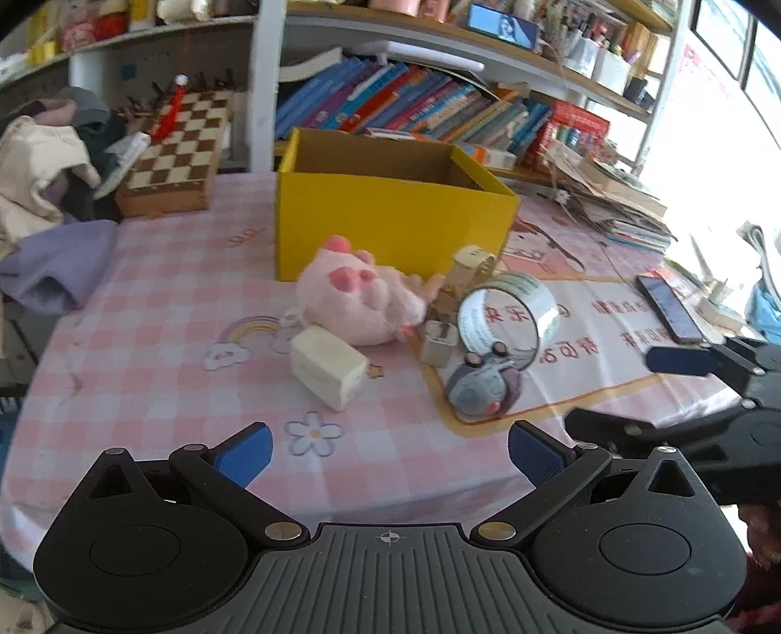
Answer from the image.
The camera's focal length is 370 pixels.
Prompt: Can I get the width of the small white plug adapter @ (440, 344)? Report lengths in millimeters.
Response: Roughly 29 mm.

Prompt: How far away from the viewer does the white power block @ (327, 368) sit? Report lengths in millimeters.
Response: Roughly 239 mm.

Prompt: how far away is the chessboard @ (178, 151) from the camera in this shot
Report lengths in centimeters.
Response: Roughly 43.1 cm.

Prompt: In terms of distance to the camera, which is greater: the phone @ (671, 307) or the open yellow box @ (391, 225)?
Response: The phone.

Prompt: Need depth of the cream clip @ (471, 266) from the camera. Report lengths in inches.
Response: Roughly 11.5 in.

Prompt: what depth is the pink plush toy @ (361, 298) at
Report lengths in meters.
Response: Roughly 0.267 m.

